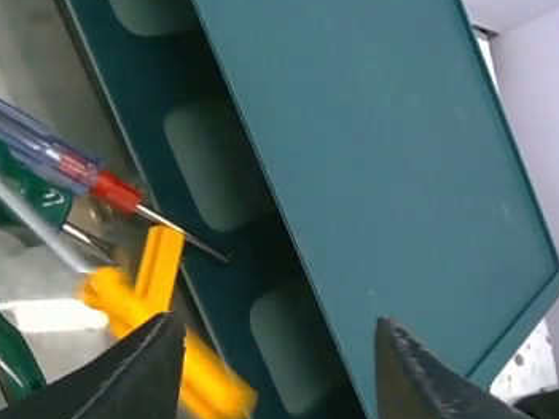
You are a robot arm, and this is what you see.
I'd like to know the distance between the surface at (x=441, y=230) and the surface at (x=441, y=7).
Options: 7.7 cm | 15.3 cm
15.3 cm
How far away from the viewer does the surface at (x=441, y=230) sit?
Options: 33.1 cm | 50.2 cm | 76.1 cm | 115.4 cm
33.1 cm
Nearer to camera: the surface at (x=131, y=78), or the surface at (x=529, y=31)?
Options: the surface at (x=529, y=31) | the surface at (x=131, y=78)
the surface at (x=131, y=78)
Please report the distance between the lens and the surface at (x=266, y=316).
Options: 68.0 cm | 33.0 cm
33.0 cm
